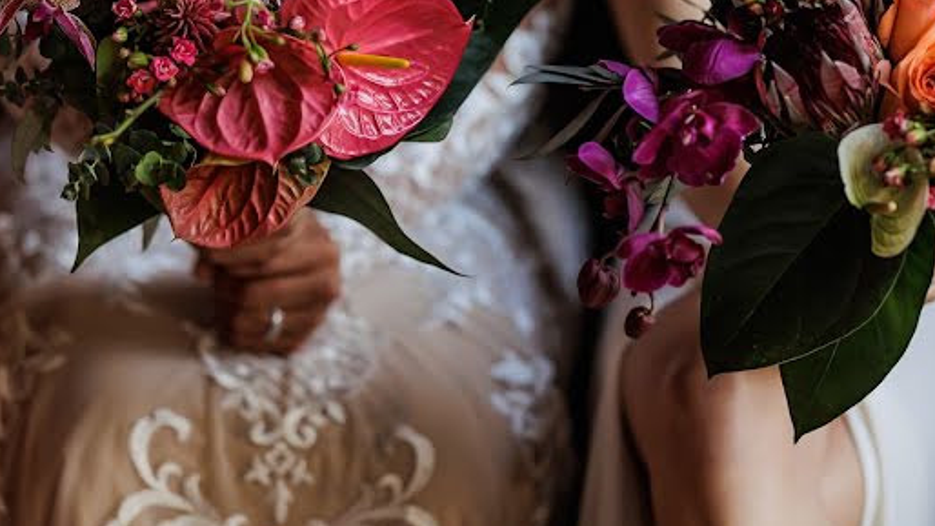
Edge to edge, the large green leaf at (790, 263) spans 0.3 ft.
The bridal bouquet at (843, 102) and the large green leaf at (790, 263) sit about 0.3 ft from each other.
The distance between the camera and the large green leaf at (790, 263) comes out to 4.3 ft.
